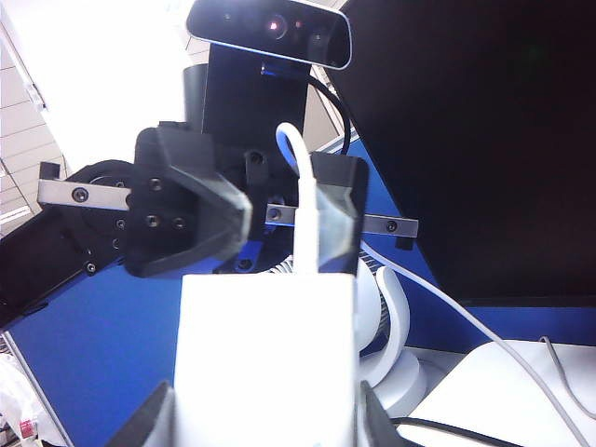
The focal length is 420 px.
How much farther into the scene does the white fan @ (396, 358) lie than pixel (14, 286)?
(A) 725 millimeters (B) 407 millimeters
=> B
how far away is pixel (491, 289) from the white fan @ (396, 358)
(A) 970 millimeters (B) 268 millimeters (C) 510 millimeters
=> B
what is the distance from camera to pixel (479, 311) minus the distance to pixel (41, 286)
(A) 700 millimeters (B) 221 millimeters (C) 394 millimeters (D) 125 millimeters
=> C
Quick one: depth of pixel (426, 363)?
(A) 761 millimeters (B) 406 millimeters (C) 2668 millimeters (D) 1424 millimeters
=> A
